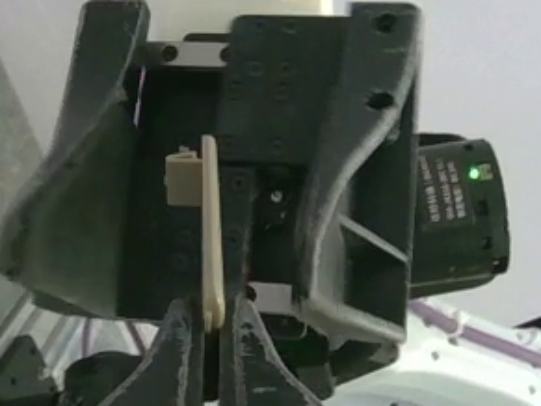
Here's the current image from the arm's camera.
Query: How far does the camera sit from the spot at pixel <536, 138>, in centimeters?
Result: 75.3 centimeters
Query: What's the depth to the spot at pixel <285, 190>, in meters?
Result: 0.255 meters
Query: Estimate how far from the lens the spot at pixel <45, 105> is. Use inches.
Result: 30.6 inches
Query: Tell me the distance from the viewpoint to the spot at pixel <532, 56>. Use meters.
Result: 0.719 meters
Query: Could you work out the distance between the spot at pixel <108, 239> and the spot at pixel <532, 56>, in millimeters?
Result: 579 millimeters
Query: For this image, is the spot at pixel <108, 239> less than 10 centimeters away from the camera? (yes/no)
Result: No
